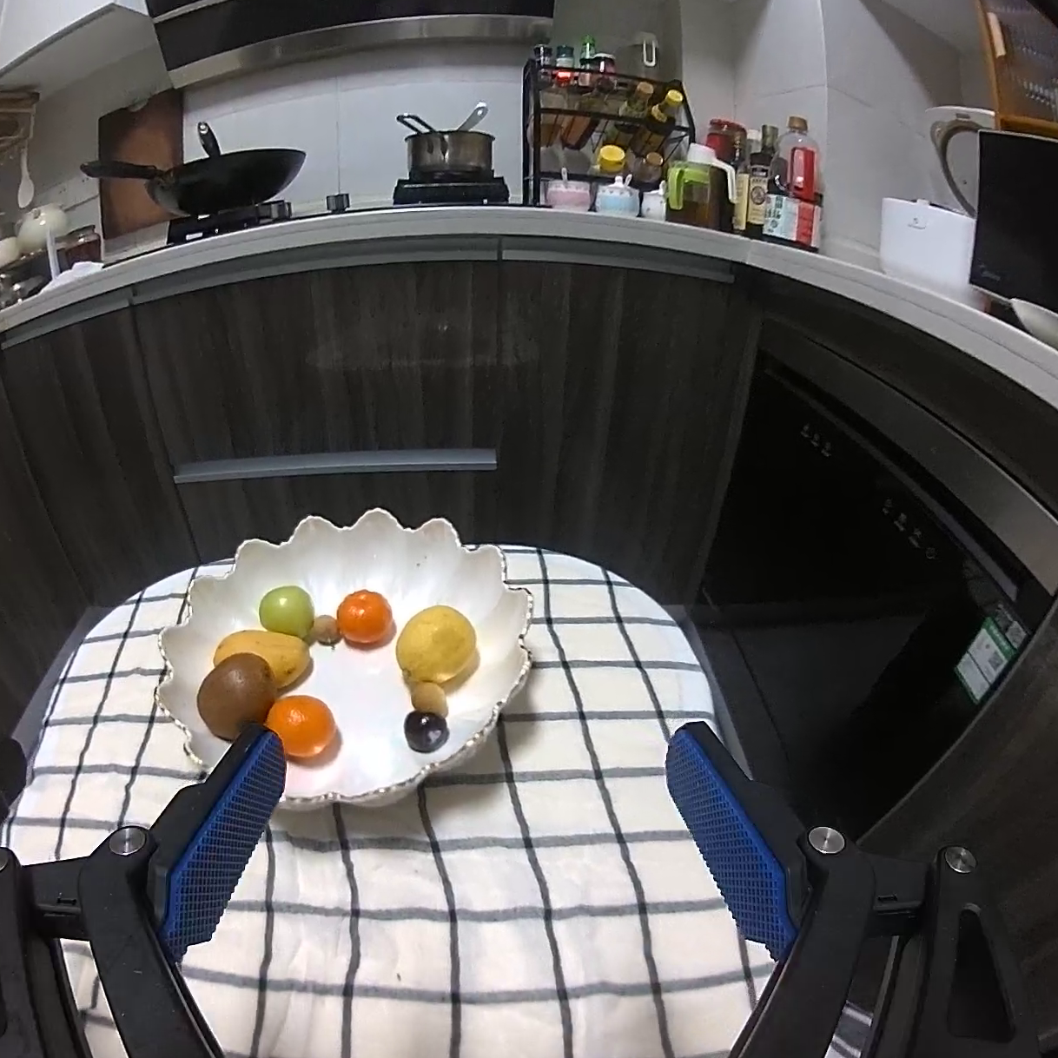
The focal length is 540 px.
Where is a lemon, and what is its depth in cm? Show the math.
Location: (434, 646)
Opposite edges: (405, 676), (464, 617)
Apparent size = √((464 - 405)² + (676 - 617)²) = 83 px
Real size ≈ 6.1 cm
Depth = focal length × real size / apparent size = 540 × 6.1 / 83 = 39.7 cm
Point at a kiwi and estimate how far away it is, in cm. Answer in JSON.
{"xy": [237, 693], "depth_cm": 33.0}
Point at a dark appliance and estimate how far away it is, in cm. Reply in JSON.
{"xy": [883, 571], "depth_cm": 45.5}
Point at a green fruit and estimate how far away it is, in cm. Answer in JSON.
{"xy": [285, 611], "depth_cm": 42.0}
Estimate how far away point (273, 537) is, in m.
0.95
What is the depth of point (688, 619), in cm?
101.5
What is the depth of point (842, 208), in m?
0.56
